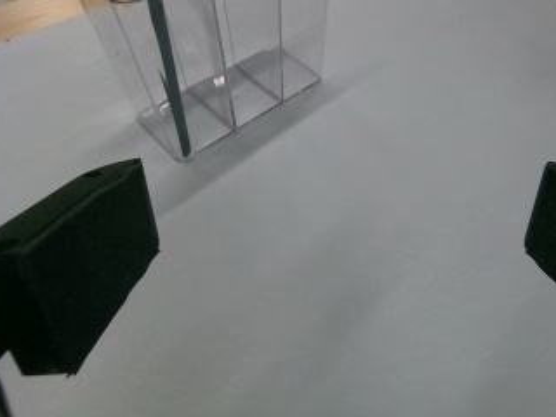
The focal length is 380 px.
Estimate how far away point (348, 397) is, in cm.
16.7
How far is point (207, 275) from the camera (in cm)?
19.7
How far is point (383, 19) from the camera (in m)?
0.34
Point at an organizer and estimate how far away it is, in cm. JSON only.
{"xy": [216, 58], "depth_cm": 20.0}
